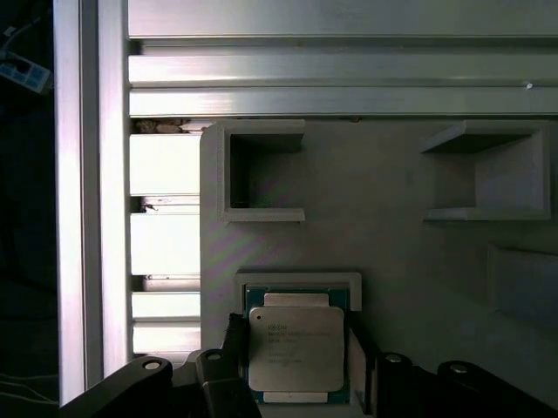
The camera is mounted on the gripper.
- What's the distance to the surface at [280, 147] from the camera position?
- 15.4 centimetres
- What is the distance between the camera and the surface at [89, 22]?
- 17.4 centimetres
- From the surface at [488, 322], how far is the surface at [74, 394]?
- 20.9 centimetres
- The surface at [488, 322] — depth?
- 16.8 centimetres
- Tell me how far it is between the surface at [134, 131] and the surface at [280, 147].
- 7.8 centimetres
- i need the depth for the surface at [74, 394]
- 17.1 centimetres
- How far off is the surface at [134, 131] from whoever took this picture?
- 17.6 centimetres
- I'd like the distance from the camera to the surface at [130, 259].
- 17.5 centimetres
